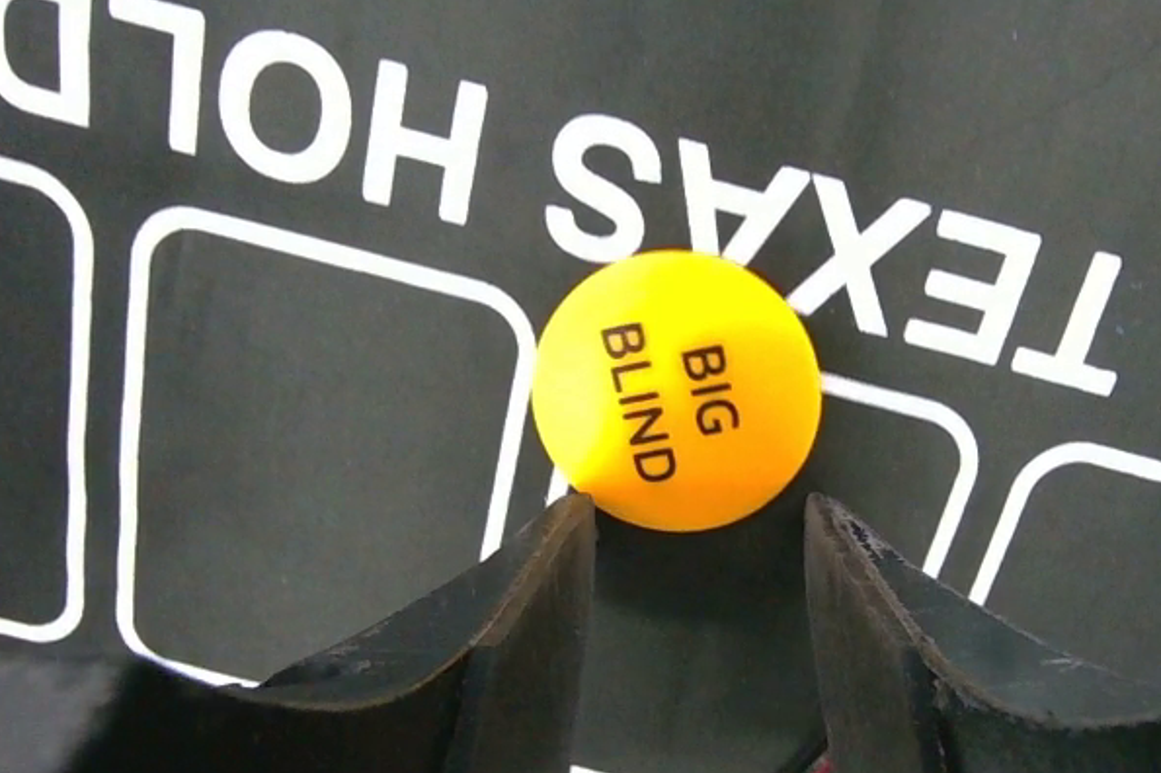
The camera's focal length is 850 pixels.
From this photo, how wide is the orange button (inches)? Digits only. 1.9
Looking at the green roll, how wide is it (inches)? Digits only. not in this picture
